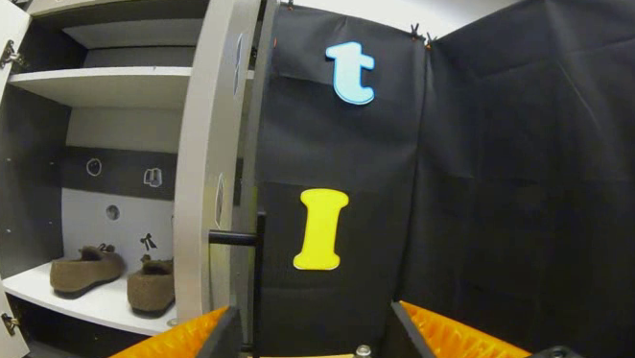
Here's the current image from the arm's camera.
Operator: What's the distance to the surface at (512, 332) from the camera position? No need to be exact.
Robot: 671 mm
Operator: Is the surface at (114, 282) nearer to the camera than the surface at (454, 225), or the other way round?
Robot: the surface at (114, 282)
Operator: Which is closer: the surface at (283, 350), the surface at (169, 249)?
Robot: the surface at (169, 249)
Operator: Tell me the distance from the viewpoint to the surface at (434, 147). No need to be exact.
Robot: 1167 mm
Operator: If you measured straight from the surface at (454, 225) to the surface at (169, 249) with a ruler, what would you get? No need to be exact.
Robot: 914 mm
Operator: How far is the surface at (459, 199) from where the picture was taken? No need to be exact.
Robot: 1010 mm
